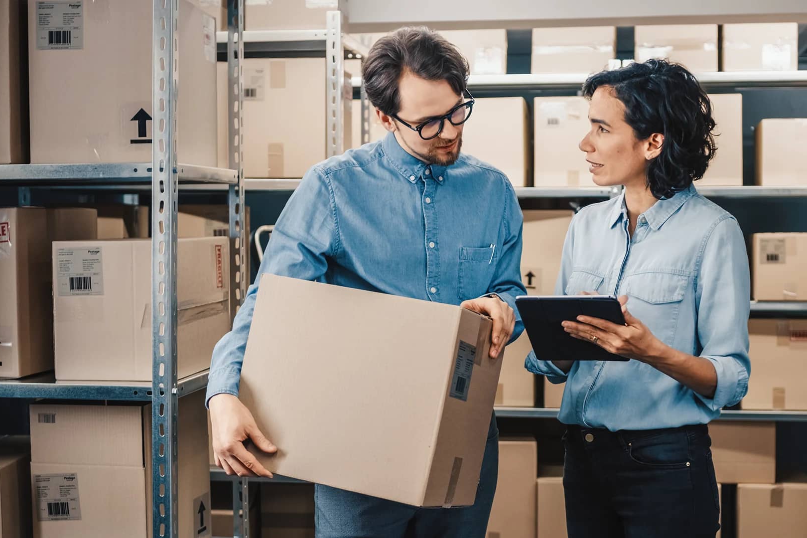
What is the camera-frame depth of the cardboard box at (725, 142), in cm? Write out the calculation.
Edges: (719, 94), (719, 186)
True size parallel to the image plane ≈ 32.2 cm
Apparent size = 186 - 94 = 92 px
Focal length ≈ 760 px
Distance = focal length × true size / apparent size = 760 × 32.2 / 92 = 266.0 cm
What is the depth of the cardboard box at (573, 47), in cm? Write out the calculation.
Edges: (531, 49), (614, 49)
True size parallel to the image plane ≈ 30.1 cm
Apparent size = 614 - 531 = 83 px
Distance = focal length × true size / apparent size = 760 × 30.1 / 83 = 275.6 cm
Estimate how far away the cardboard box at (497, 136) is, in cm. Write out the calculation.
Edges: (515, 97), (515, 187)
True size parallel to the image plane ≈ 32.1 cm
Apparent size = 187 - 97 = 90 px
Distance = focal length × true size / apparent size = 760 × 32.1 / 90 = 271.1 cm
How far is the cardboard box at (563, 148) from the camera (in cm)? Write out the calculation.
Edges: (561, 97), (564, 187)
True size parallel to the image plane ≈ 32.1 cm
Apparent size = √((564 - 561)² + (187 - 97)²) = 90 px
Distance = focal length × true size / apparent size = 760 × 32.1 / 90 = 271.1 cm
